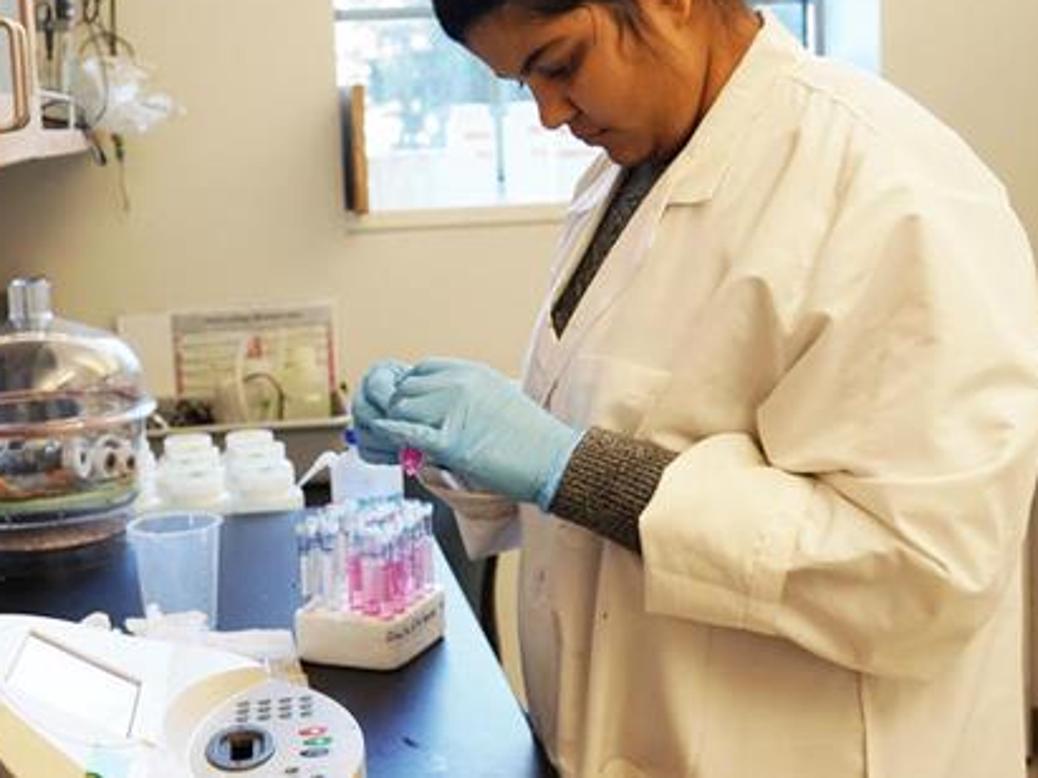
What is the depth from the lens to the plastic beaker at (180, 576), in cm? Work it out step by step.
Edge pixels: (208, 512), (209, 628)
Physical size across the view ~ 11.9 cm
Size in pixels = sqrt((209 - 208)**2 + (628 - 512)**2) = 116 px
Focal length ~ 1260 px
Distance = focal length * physical size / size in pixels = 1260 * 11.9 / 116 = 129.3 cm
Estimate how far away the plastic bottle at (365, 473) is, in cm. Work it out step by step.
Edge pixels: (329, 472), (404, 472)
Physical size across the view ~ 9.7 cm
Size in pixels = 404 - 329 = 75 px
Distance = focal length * physical size / size in pixels = 1260 * 9.7 / 75 = 163.0 cm
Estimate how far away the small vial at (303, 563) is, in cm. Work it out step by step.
Edge pixels: (303, 515), (306, 602)
Physical size across the view ~ 8.5 cm
Size in pixels = sqrt((306 - 303)**2 + (602 - 515)**2) = 87 px
Distance = focal length * physical size / size in pixels = 1260 * 8.5 / 87 = 123.1 cm
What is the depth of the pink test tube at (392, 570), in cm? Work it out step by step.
Edge pixels: (394, 524), (393, 616)
Physical size across the view ~ 8.6 cm
Size in pixels = sqrt((394 - 393)**2 + (616 - 524)**2) = 92 px
Distance = focal length * physical size / size in pixels = 1260 * 8.6 / 92 = 117.8 cm
